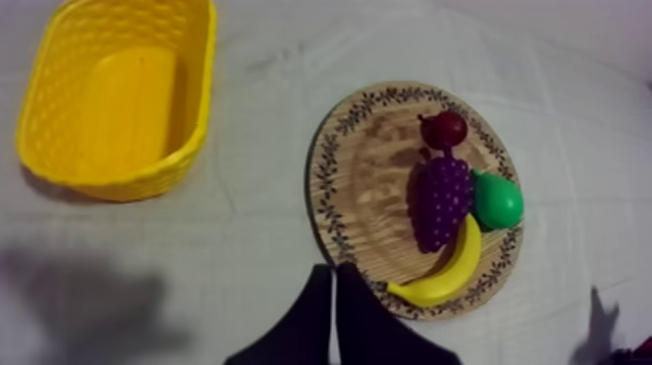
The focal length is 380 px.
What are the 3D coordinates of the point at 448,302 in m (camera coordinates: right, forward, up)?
(0.152, 0.430, -0.144)

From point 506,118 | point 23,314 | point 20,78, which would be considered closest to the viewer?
point 23,314

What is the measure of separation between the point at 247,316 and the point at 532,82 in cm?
65.6

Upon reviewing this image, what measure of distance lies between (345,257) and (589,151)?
22.63 inches

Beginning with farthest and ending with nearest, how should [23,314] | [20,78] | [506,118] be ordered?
1. [506,118]
2. [20,78]
3. [23,314]

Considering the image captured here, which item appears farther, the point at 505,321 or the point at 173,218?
the point at 505,321

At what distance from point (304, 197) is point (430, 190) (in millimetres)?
152

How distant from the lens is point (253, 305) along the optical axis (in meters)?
0.377

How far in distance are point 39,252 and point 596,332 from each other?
2.660 feet

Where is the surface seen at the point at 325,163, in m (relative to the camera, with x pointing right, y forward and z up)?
(0.000, 0.443, 0.026)

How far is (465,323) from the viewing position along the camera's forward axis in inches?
17.00

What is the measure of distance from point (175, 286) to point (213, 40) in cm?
25.2

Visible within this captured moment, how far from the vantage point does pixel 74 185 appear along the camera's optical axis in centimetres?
25.9

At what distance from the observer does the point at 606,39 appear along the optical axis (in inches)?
28.21

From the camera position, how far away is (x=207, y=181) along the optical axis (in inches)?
16.10

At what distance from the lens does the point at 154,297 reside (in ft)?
1.148

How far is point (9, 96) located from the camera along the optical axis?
355 millimetres

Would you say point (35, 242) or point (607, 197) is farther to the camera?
point (607, 197)

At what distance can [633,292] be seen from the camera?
0.533 m

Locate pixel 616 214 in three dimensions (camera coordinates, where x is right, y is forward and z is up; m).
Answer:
(0.585, 0.587, -0.057)

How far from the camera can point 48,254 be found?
326mm

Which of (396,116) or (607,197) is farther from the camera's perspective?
(607,197)

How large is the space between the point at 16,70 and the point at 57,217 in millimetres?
232
